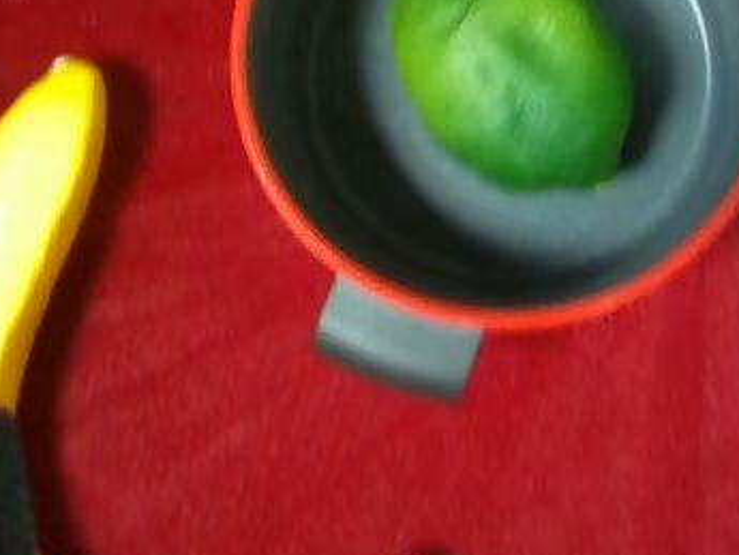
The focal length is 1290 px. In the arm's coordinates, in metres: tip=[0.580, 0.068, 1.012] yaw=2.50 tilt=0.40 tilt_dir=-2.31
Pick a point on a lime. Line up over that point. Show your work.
Lime: at (517, 78)
Spot straight below the gripper: (497, 262)
Gap right in the image ≈ 0.004 m
Gap up in the image ≈ 0.053 m
Image right, in the arm's axes = (cos(yaw), sin(yaw)) = (cos(2.50), sin(2.50)) = (-0.801, 0.598)
Image up, in the arm's axes = (-sin(yaw), cos(yaw)) = (-0.598, -0.801)
Move = gap right × image right + gap up × image up = 0.004 × (-0.801, 0.598) + 0.053 × (-0.598, -0.801) = (-0.035, -0.040) m
Goal = tip + move = (0.580, 0.068) + (-0.035, -0.040) = (0.545, 0.028) m
Length of the move = √((-0.035)² + (-0.040)²) = 0.053 m
Lined up before the move (within 0.02 m)? 0.053 ≥ 0.02, so no
